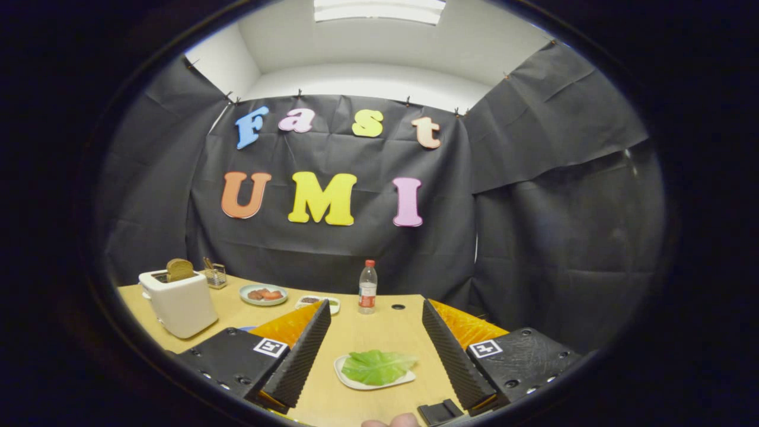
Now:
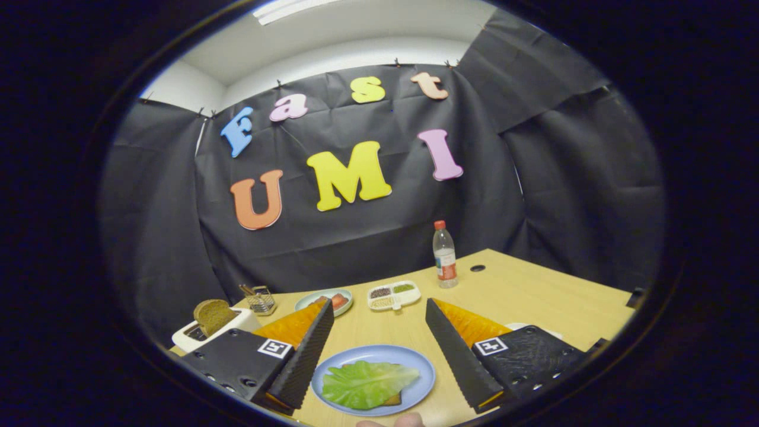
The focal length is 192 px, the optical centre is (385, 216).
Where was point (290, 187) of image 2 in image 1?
[272, 192]
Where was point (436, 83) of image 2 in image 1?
[434, 131]
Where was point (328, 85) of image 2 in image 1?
[337, 109]
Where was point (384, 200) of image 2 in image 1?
[344, 229]
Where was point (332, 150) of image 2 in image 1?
[316, 173]
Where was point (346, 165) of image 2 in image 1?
[323, 189]
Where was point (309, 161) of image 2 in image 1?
[295, 176]
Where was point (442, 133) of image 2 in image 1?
[416, 183]
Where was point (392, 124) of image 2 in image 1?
[375, 163]
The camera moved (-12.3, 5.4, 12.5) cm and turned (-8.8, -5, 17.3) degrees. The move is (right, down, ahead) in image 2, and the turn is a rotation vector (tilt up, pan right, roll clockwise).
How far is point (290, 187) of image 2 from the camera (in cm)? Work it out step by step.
Match in image 1: (272, 192)
Lens distortion: too large to triangulate
Depth ≈ 83.5 cm
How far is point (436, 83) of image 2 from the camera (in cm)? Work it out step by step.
Match in image 1: (434, 131)
Lens distortion: too large to triangulate
Depth ≈ 88.2 cm
